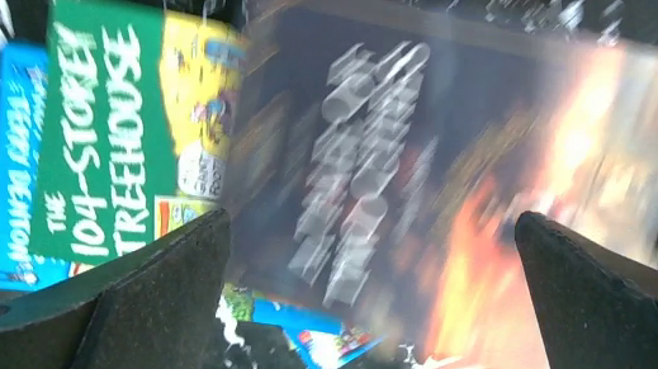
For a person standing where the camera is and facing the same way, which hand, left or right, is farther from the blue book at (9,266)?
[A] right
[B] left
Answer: A
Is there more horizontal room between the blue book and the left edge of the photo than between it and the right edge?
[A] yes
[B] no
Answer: B
